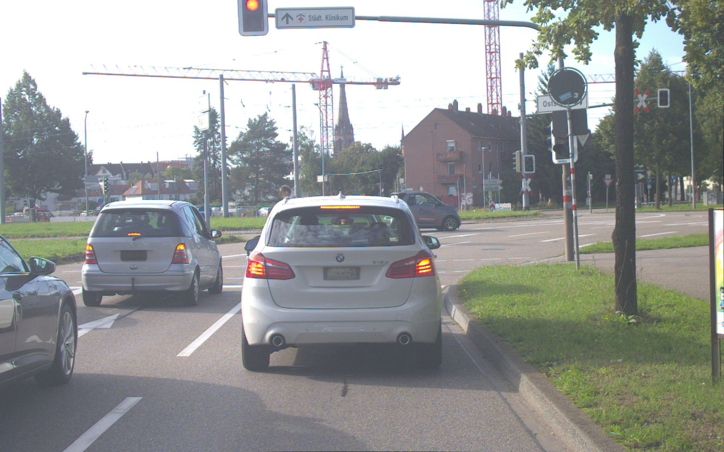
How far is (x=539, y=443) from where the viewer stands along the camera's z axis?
8095mm

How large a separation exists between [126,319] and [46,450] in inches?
353

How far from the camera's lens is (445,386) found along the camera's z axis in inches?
420

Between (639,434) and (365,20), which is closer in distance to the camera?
(639,434)

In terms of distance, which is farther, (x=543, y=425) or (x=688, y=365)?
(x=688, y=365)

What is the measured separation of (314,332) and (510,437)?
2931 millimetres

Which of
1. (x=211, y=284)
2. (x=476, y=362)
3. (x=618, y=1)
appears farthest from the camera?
(x=211, y=284)

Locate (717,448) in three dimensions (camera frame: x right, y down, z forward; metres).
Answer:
(1.93, 1.22, 6.96)

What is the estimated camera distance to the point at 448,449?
26.2 ft

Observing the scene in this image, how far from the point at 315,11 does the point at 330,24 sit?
44 centimetres

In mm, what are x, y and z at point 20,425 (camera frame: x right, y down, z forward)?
(-2329, 1398, 8881)

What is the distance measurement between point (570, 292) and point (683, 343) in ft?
20.3

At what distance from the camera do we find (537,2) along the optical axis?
12.2 meters

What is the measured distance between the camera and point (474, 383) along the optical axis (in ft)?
35.7

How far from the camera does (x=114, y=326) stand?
1600 cm

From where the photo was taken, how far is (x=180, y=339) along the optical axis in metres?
14.5

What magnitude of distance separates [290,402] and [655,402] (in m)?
2.87

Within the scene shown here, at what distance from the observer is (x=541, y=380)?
32.2 feet

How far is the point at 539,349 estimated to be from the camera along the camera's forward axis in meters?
11.4

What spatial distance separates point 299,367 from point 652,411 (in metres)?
4.02

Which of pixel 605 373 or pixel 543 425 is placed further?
pixel 605 373

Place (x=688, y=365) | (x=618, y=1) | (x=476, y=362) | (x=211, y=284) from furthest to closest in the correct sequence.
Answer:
(x=211, y=284) > (x=618, y=1) > (x=476, y=362) > (x=688, y=365)

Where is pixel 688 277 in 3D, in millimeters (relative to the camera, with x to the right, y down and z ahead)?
(5215, 888, 20506)
